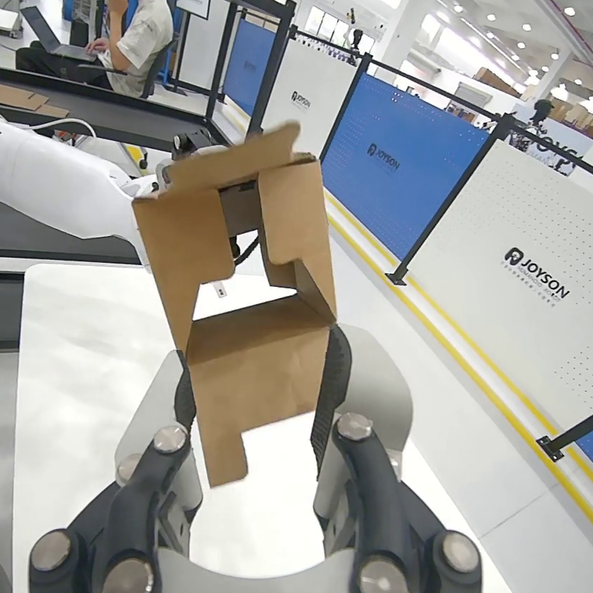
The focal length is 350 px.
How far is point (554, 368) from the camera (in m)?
1.556
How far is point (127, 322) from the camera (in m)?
0.551
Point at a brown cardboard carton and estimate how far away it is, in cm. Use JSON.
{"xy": [254, 363], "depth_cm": 16.8}
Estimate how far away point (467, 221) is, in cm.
176.2
